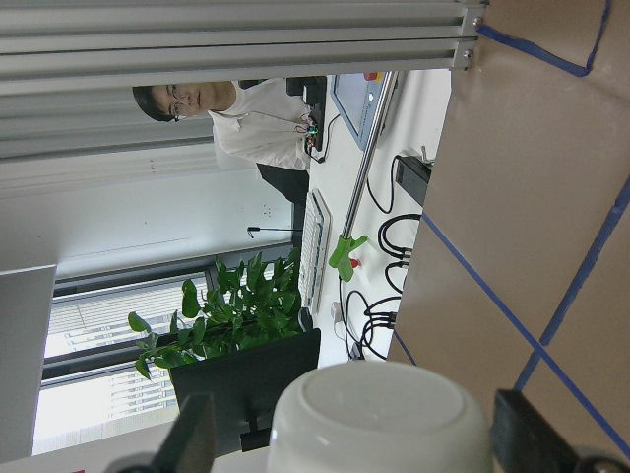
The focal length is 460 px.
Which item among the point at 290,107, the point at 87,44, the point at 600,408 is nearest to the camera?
the point at 87,44

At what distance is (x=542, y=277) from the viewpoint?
434 mm

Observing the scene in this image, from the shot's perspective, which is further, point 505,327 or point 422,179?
point 422,179

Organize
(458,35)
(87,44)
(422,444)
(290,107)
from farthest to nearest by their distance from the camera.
(290,107) > (458,35) > (87,44) > (422,444)

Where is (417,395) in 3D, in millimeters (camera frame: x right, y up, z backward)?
(32, -50, -144)

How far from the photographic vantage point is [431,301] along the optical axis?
0.637 meters

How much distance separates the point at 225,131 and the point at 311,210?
40.1 cm

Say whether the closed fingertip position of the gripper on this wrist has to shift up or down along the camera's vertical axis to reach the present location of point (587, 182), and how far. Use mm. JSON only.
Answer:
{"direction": "up", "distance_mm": 101}

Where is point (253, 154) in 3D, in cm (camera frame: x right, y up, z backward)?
(-20.6, 26.7, -148.5)

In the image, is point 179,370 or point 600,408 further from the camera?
point 179,370

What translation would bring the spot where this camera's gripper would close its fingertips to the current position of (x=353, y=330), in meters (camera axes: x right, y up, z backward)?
(0.082, -0.183, -1.010)

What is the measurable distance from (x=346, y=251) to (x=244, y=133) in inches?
26.17

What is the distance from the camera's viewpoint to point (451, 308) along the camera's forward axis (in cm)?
59.1

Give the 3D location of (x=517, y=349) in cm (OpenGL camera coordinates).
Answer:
(21.1, -11.9, -48.3)

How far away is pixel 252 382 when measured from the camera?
0.997 metres

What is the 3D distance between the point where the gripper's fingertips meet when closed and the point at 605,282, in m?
0.304

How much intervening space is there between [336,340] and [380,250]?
476 mm

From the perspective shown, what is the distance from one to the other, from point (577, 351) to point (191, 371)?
2.322 feet

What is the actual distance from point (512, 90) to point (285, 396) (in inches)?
15.55

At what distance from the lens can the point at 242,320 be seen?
2.959 metres

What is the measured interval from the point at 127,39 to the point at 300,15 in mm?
142

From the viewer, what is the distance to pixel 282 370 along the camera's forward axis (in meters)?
1.006

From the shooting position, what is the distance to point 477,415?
135 mm

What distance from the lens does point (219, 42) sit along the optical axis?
38.0 cm

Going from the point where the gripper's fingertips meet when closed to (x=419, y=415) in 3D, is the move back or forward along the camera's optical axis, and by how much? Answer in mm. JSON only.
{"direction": "back", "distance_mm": 25}

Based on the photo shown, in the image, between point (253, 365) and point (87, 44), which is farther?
point (253, 365)

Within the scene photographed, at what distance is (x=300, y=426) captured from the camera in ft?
0.421
